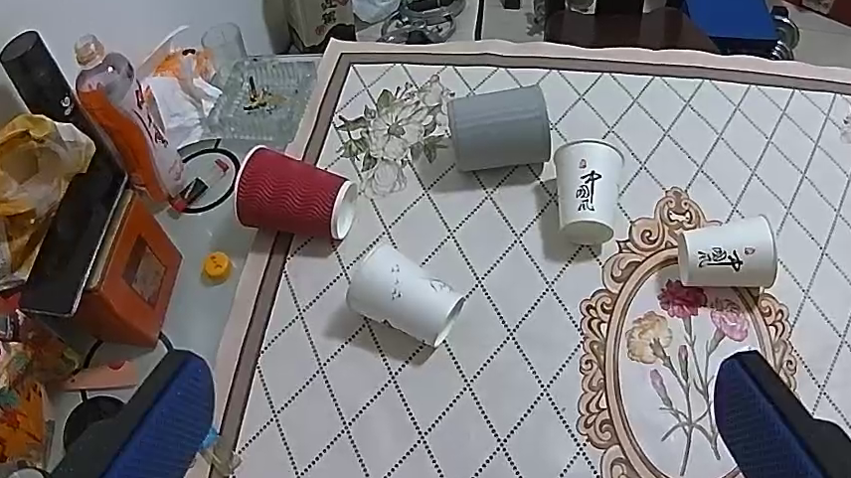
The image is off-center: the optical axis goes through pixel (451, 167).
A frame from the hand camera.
how far is the ornate medallion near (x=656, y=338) from the camera along each axis (x forward, y right, z down)? give three numbers in cm. 54.1, 18.7, 15.8
